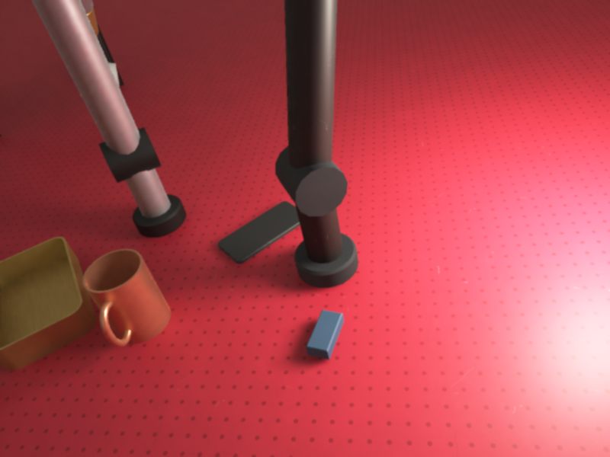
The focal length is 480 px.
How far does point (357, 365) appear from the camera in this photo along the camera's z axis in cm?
60.8

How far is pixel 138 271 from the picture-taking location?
0.647 metres

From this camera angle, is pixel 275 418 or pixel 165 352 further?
pixel 165 352

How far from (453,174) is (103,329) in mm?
629

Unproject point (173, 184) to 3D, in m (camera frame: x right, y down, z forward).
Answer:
(-0.276, -0.092, 1.011)

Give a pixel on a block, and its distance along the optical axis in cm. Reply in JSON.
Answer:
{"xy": [325, 334], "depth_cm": 62.9}

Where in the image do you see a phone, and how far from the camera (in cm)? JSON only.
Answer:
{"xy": [260, 232], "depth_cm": 82.9}

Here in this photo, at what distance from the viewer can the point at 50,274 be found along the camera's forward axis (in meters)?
0.849

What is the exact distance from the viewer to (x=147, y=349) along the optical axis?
0.687 meters

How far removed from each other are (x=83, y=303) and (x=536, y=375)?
2.041 ft

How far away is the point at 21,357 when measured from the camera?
0.693 metres

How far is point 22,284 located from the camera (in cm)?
84.2

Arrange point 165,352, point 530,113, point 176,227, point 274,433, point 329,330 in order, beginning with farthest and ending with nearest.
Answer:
point 530,113 → point 176,227 → point 165,352 → point 329,330 → point 274,433

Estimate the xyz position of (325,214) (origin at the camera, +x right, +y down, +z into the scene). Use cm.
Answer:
(2.7, -1.9, 63.5)

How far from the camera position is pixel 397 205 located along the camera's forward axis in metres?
0.834

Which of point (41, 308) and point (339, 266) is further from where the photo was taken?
point (41, 308)

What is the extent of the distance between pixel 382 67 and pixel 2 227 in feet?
3.196

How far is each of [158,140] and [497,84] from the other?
0.807 meters

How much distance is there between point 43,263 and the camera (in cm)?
86.7

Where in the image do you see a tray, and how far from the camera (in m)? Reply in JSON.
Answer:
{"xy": [42, 302], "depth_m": 0.797}

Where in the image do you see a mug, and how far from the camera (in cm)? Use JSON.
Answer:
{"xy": [128, 301], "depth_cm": 64.8}
